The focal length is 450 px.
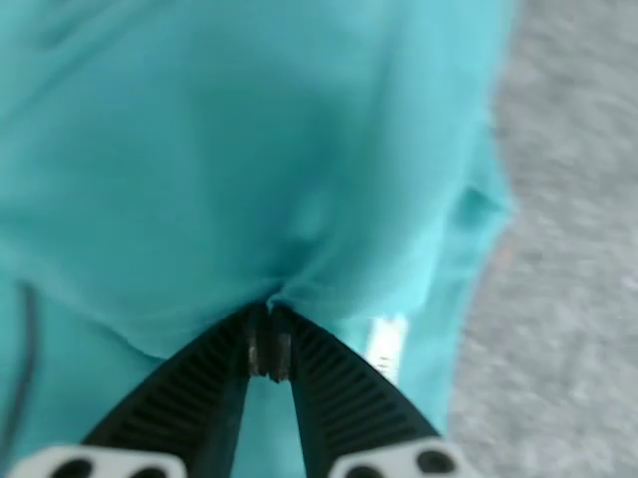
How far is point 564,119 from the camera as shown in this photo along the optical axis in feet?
0.431

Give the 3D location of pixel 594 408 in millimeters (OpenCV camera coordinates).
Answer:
(87, 54, 139)

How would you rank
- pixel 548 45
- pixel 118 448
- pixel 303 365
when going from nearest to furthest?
pixel 118 448
pixel 303 365
pixel 548 45

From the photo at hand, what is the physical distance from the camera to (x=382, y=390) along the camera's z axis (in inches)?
3.74

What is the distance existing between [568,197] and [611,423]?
0.072m

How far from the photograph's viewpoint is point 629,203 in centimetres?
13.2

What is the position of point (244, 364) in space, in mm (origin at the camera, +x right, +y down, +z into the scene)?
(-16, 32, 110)

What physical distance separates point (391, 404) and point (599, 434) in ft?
0.302

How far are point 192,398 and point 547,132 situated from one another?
0.390 feet

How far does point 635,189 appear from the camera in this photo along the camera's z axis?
132 mm

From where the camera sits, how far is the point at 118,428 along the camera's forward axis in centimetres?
8.3

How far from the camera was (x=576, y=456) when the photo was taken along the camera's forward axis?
14.1 cm

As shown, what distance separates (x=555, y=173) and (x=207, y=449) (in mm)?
118

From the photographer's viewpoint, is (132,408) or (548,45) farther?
(548,45)

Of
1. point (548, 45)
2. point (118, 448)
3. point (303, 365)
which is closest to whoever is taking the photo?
point (118, 448)

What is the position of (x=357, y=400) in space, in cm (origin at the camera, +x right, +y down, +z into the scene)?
(0.9, 3.4, 9.3)

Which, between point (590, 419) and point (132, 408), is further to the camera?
point (590, 419)

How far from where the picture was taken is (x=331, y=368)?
0.334 feet

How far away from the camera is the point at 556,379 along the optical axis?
13.9cm

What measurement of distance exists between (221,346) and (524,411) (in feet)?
0.317

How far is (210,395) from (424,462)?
0.142ft

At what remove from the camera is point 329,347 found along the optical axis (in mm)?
109

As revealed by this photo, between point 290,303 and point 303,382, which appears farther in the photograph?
point 290,303
